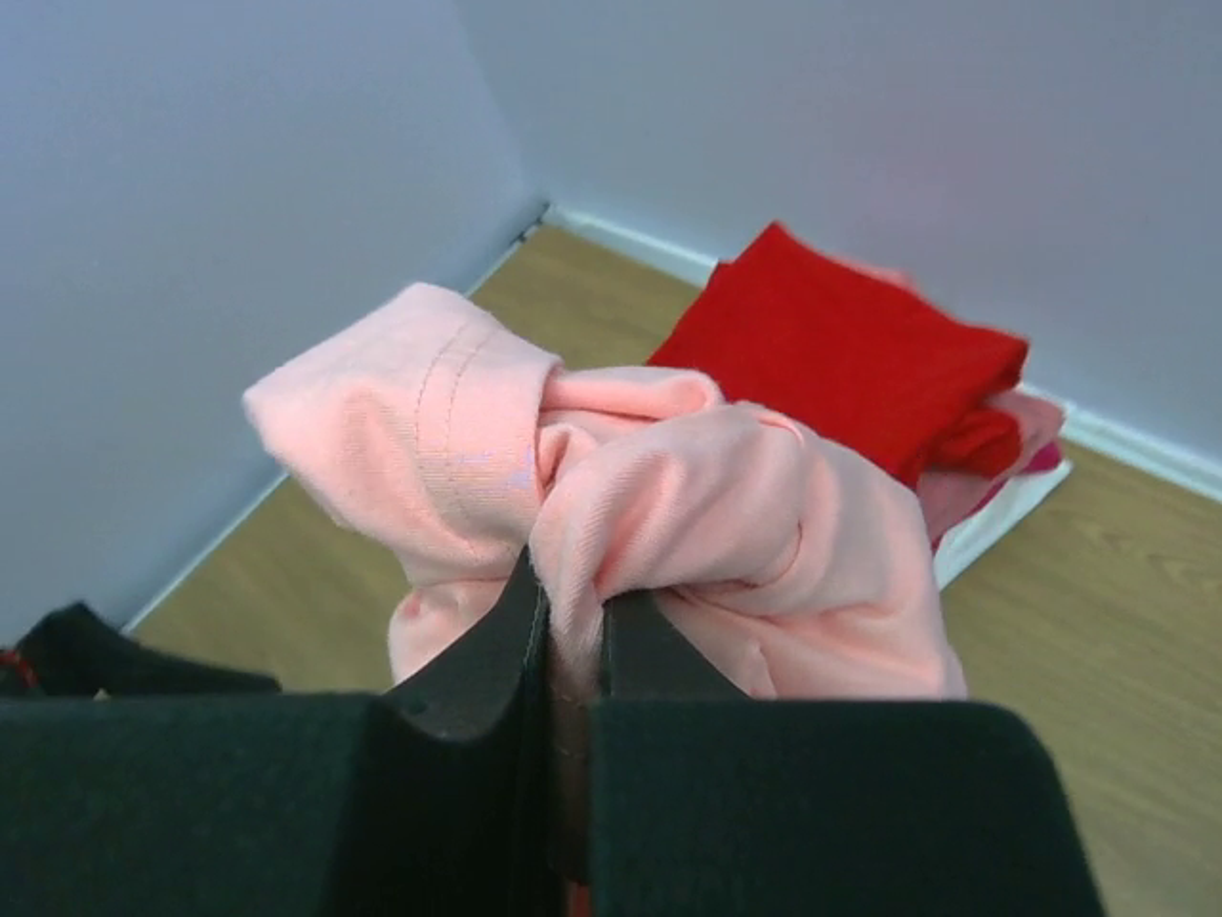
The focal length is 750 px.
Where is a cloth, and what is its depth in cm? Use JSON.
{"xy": [799, 333], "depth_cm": 53.0}
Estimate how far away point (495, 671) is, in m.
0.085
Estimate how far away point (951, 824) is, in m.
0.030
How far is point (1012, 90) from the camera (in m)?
0.416
